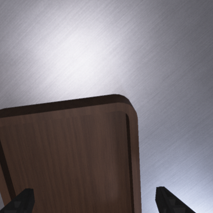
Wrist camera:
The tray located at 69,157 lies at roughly 15.5 centimeters from the camera.
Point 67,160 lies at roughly 15.6 centimeters from the camera.
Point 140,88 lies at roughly 14.7 centimeters from the camera.
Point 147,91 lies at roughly 14.9 centimeters from the camera.
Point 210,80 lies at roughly 15.1 centimeters from the camera.
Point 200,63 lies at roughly 14.7 centimeters from the camera.
